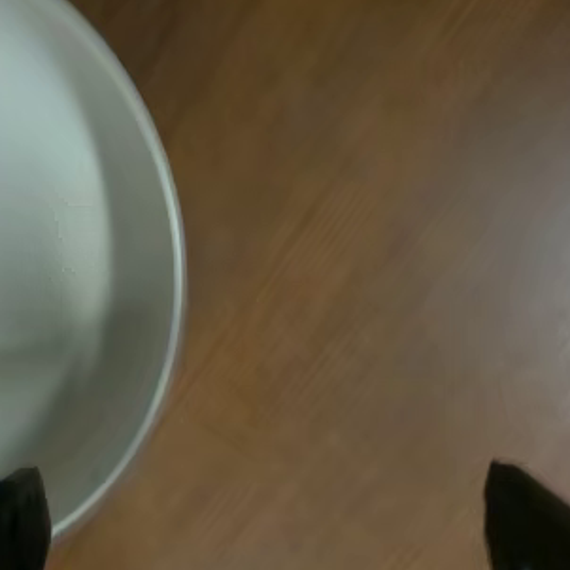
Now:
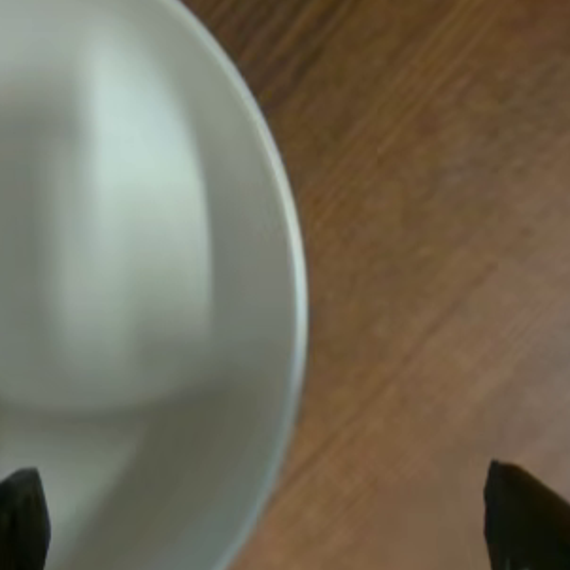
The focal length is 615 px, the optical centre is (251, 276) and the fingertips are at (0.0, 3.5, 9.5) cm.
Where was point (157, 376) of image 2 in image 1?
[61, 320]
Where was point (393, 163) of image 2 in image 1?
[246, 112]
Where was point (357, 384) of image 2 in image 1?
[238, 290]
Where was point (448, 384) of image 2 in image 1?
[306, 282]
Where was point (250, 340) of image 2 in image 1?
[141, 281]
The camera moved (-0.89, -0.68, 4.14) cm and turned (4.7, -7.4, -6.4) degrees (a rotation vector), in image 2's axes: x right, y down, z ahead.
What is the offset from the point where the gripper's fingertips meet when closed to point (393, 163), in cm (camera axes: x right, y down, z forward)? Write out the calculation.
In image 1: (246, 112)
Lens distortion: small
With the camera's turn undone = (246, 112) rotated by (-4.7, 7.4, 6.4) degrees = (340, 169)
Disparity in x = 340 − 393 = -53 px
Pixels from centre = 340 − 251 = 89 px
Depth = (focal length × move right − pixels from centre × move ahead) / disparity = (615 × (-0.89) − 89 × 4.14) / (-53) = (-547.35 − 368.46) / (-53) = -915.81 / (-53) = 17.3 cm
Right of the camera = (x − centre x) × depth / focal length = (393 − 251) × 17.3 / 615 = 4.0 cm
Down from the camera = (y − centre y) × depth / focal length = (163 − 276) × 17.3 / 615 = -3.2 cm
From the fingertips = (right, down, depth) − fingertips = (4.0, -3.2, 17.3) − (0.0, 3.5, 9.5) = (4.0, -6.7, 7.8) cm
Is that point where the fingertips would close? no
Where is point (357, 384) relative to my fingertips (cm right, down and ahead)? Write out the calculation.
In image 1: (238, 290)
Lens distortion: small
With the camera's turn undone = (238, 290) rotated by (-4.7, 7.4, 6.4) degrees = (313, 344)
Disparity in x = 313 − 357 = -44 px
Pixels from centre = 313 − 251 = 62 px
Depth = (focal length × move right − pixels from centre × move ahead) / disparity = (615 × (-0.89) − 62 × 4.14) / (-44) = (-547.35 − 256.68) / (-44) = -804.03 / (-44) = 18.3 cm
Right of the camera = (x − centre x) × depth / focal length = (357 − 251) × 18.3 / 615 = 3.2 cm
Down from the camera = (y − centre y) × depth / focal length = (384 − 276) × 18.3 / 615 = 3.2 cm
From the fingertips = (right, down, depth) − fingertips = (3.2, 3.2, 18.3) − (0.0, 3.5, 9.5) = (3.2, -0.3, 8.8) cm
Is that point where the fingertips would close? no
